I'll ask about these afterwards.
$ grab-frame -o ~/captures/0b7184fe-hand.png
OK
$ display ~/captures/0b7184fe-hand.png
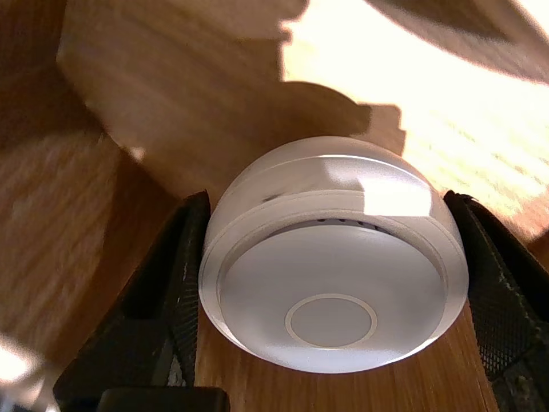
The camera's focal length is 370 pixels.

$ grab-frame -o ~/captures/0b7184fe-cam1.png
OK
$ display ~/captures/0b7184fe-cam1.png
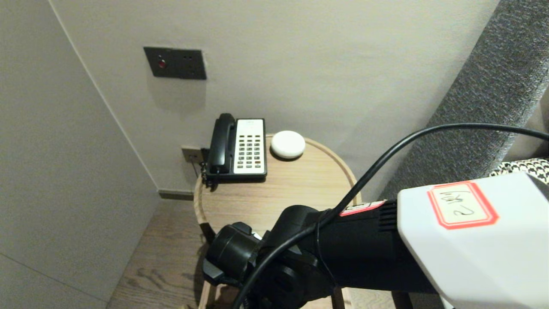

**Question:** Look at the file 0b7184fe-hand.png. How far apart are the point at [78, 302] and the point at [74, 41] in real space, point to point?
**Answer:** 4.6 inches

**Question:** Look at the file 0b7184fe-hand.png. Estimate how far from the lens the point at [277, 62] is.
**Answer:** 6.4 inches

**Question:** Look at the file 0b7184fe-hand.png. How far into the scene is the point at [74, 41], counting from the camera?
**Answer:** 6.7 inches

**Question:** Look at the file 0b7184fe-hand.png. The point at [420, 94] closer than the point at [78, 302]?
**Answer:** no

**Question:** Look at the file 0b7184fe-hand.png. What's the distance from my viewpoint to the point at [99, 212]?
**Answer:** 6.5 inches

